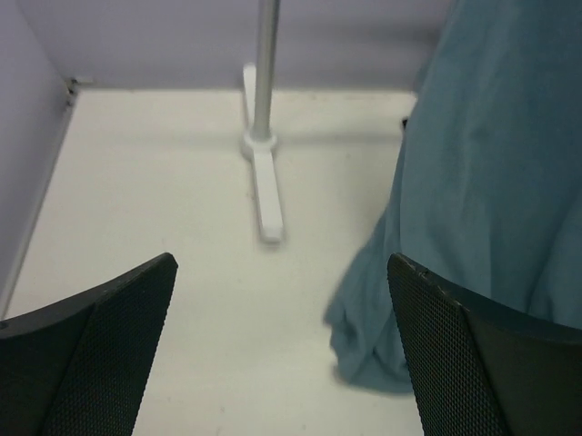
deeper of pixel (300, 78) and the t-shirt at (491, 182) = Pixel (300, 78)
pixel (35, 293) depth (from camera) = 0.44 meters
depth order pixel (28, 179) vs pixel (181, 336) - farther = Pixel (28, 179)
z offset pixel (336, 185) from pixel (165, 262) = 0.44 meters
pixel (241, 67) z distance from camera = 0.66 meters
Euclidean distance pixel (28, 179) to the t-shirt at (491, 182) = 0.63 meters
